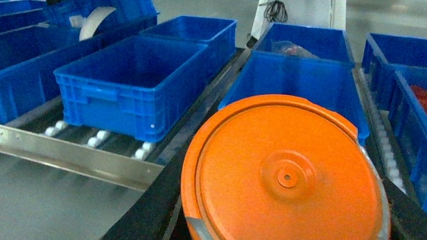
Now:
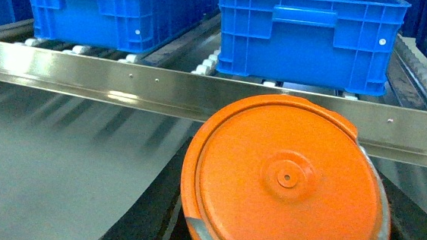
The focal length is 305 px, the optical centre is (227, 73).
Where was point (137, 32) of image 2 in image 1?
[152, 126]
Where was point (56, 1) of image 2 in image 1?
[84, 98]
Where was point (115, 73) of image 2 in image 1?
[134, 167]
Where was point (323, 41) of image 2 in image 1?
hidden
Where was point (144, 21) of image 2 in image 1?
[158, 117]
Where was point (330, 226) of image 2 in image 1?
on the gripper
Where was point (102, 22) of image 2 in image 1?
[123, 116]
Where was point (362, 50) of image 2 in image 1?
hidden
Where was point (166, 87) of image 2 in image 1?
hidden
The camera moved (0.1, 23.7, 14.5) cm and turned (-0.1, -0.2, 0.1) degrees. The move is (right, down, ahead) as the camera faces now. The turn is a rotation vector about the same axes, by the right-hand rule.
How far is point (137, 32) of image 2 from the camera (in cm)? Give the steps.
Same point in image 1: (152, 126)
Lens distortion: small
Without the rotation = (152, 126) rotated by (0.1, 0.2, -0.1) degrees = (153, 126)
Shift in y = 126 - 32 = 94 px
Pixels from centre = 126 - 73 = 53 px
Depth = (focal length · move down - pixels from centre · move ahead) / shift = (305 · 23.7 - 53 · 14.5) / 94 = (7228.5 - 768.5) / 94 = 6460 / 94 = 68.7 cm
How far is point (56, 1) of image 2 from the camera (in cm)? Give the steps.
Same point in image 1: (84, 98)
Lens distortion: small
Without the rotation = (84, 98) rotated by (0.1, 0.2, -0.1) degrees = (85, 98)
Shift in y = 98 - 1 = 97 px
Pixels from centre = 98 - 73 = 25 px
Depth = (focal length · move down - pixels from centre · move ahead) / shift = (305 · 23.7 - 25 · 14.5) / 97 = (7228.5 - 362.5) / 97 = 6866 / 97 = 70.8 cm
